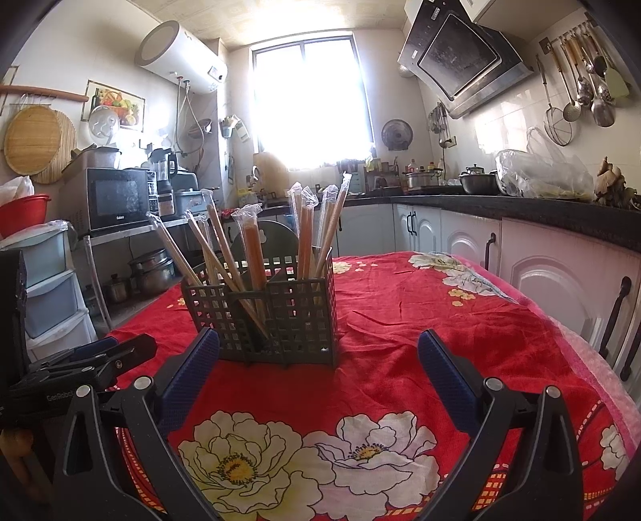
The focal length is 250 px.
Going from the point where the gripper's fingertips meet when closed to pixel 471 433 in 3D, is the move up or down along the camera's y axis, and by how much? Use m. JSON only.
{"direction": "down", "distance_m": 0.018}

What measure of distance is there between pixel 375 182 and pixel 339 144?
20.51 inches

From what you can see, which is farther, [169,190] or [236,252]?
[169,190]

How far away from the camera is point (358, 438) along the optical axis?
157 millimetres

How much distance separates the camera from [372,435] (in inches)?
6.23

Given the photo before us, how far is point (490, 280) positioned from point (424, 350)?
0.432 metres

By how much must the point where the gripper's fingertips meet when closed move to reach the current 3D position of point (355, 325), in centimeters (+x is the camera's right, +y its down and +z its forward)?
(4.8, 4.7, 19.3)

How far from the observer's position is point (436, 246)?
3.040 feet

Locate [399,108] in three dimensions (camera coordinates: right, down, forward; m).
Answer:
(0.760, -1.466, 1.901)

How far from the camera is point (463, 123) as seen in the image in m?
1.291

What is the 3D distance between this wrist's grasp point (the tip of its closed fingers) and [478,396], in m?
0.087

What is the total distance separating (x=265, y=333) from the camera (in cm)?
26.5

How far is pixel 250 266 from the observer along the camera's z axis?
0.743 ft

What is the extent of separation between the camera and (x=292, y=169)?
2.185 m

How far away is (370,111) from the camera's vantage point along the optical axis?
1.961 meters

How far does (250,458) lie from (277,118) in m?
2.575

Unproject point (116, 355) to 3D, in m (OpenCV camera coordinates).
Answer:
(-0.127, 0.058, 0.107)

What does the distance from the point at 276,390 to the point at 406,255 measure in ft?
1.574

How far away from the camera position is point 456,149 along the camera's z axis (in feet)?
4.893

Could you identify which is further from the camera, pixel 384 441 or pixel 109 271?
pixel 109 271

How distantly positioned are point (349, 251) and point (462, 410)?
5.499 ft

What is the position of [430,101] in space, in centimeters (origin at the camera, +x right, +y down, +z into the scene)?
(100.4, -147.0, 170.3)

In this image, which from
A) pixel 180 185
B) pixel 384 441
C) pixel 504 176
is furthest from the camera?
pixel 180 185

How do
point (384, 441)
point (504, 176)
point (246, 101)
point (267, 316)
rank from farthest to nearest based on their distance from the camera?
point (246, 101), point (504, 176), point (267, 316), point (384, 441)

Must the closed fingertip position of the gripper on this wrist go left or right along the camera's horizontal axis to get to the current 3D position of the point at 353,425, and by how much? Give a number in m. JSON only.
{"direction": "right", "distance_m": 0.028}

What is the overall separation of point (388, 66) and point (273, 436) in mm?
2781
